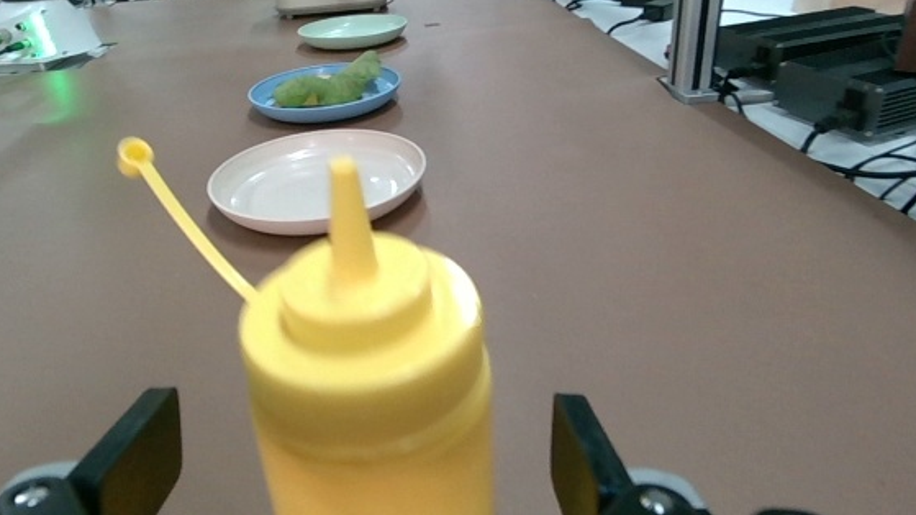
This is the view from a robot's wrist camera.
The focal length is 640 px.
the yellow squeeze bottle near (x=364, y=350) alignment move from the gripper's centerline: 0 mm left, 24 mm up.
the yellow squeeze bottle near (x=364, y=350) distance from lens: 140 mm.
